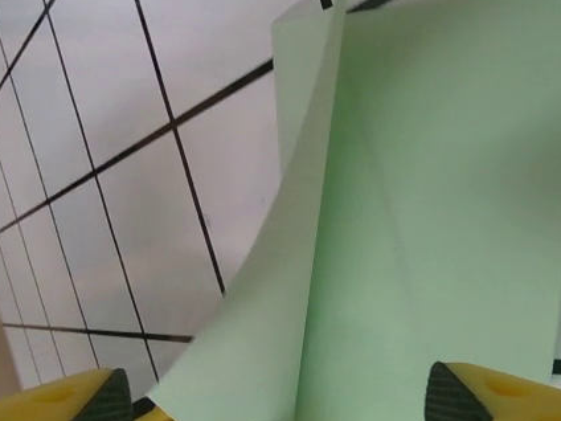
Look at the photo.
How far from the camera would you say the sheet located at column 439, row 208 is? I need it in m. 0.139 metres.
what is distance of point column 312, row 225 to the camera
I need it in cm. 17.4 centimetres.
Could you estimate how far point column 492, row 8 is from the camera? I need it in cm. 11.6 centimetres.
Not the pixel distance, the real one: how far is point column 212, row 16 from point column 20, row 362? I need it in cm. 55.1 centimetres.
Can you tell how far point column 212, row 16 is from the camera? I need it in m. 0.189 metres.
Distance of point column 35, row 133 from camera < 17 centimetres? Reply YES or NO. NO.
